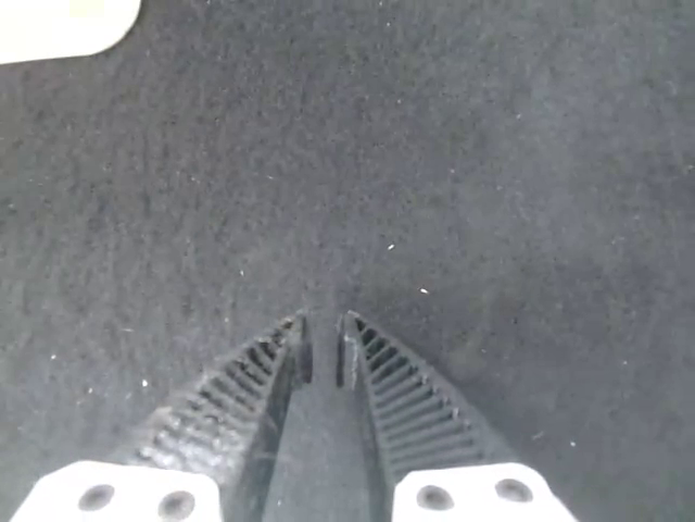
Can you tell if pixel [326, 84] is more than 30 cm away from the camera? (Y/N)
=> N
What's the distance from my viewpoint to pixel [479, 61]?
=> That's 14.1 cm.
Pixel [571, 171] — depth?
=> I'd estimate 13.2 cm.
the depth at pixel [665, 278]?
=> 12.6 cm.
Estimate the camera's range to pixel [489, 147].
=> Approximately 13.5 cm.
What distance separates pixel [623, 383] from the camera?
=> Looks like 12.3 cm.
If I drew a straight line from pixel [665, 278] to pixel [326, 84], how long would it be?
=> Just about 10.3 cm.
